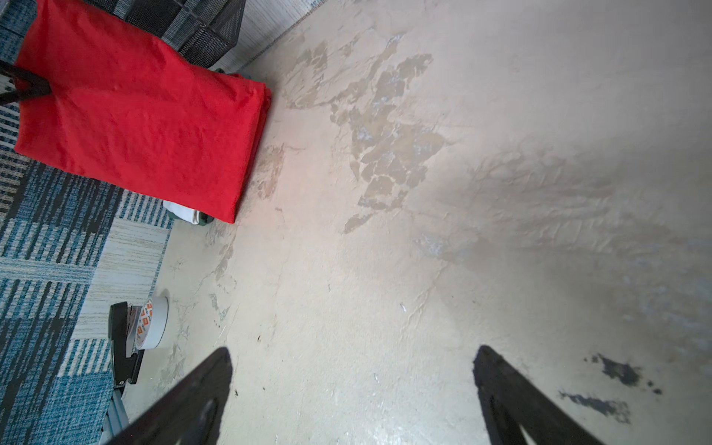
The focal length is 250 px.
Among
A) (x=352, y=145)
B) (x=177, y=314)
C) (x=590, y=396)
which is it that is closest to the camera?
(x=590, y=396)

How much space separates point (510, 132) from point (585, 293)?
0.332 feet

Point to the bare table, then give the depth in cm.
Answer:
[385,250], 21.0 cm

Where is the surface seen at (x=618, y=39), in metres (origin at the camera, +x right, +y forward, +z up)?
(0.155, 0.145, 0.098)

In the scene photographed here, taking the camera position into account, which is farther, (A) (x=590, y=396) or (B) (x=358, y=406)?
(B) (x=358, y=406)

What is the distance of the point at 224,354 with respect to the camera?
9.0 cm

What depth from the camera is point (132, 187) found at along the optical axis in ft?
1.193

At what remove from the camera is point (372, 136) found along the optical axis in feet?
0.828

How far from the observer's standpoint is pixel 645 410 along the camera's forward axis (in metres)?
0.107

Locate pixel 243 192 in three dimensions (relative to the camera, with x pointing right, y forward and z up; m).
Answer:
(-0.177, 0.408, 0.042)

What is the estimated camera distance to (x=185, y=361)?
39.0 cm

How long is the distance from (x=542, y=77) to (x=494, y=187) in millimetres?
75

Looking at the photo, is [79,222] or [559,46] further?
[79,222]

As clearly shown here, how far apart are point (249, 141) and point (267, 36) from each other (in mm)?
268

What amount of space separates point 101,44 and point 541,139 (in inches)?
19.44

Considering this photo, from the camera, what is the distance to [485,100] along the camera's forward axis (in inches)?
7.33

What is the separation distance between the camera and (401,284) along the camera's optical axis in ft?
0.633

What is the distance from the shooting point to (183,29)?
0.529 m
